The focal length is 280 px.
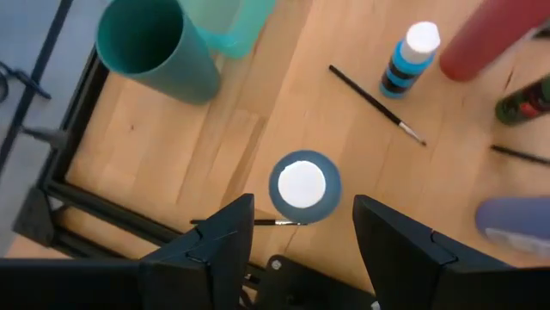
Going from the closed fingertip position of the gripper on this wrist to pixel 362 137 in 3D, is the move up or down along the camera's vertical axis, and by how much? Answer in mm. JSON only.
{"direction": "up", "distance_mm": 42}

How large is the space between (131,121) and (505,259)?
0.46m

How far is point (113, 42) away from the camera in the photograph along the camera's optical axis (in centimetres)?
25.5

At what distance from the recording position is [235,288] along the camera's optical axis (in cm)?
8.0

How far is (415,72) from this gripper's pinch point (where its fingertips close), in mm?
205

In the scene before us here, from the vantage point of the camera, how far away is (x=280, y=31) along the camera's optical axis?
34.9 cm

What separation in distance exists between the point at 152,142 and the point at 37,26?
67.09 inches

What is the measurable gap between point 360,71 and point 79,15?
1692 millimetres

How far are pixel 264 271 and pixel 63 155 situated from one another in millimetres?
301

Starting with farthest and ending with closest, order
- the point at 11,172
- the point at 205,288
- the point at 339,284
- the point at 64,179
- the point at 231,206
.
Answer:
the point at 11,172
the point at 64,179
the point at 339,284
the point at 231,206
the point at 205,288

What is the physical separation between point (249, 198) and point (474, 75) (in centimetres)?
30.7

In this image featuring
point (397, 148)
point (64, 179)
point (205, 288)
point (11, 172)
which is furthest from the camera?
point (11, 172)

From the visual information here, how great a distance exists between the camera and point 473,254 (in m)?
0.06

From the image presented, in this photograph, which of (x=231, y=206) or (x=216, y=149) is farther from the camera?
(x=216, y=149)

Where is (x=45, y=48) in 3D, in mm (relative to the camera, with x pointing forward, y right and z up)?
(1432, -1210, 567)

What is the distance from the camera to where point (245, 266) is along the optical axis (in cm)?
9.3

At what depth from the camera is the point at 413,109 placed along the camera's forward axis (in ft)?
1.02

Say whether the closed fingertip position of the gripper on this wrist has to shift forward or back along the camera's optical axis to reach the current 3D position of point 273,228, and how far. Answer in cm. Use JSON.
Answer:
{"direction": "forward", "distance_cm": 21.1}

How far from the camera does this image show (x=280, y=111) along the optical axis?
336 mm

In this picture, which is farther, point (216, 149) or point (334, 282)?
point (216, 149)

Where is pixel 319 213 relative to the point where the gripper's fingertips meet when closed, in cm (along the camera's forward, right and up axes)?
(5.3, 1.4, -1.3)

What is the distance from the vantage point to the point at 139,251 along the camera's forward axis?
342 mm

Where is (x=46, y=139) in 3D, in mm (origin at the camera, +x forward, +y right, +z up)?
(353, -296, 23)

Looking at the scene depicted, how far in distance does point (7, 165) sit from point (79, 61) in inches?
24.75

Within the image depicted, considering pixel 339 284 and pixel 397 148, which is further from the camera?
pixel 397 148

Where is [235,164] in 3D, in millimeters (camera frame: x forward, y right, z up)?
(337, -51, -9)

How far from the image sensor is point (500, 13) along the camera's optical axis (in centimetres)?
20.9
